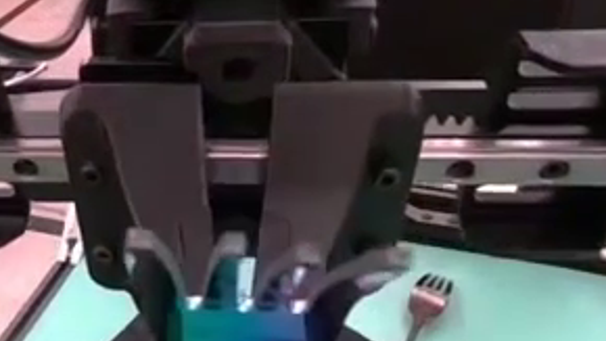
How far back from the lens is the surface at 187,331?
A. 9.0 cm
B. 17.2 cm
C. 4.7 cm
A
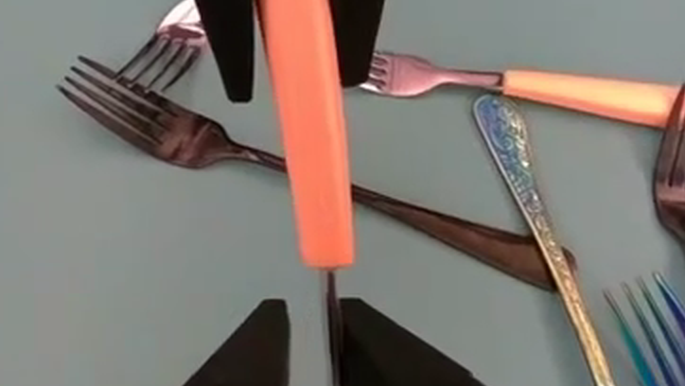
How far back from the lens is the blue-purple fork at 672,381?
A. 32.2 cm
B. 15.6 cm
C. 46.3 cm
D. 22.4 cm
D
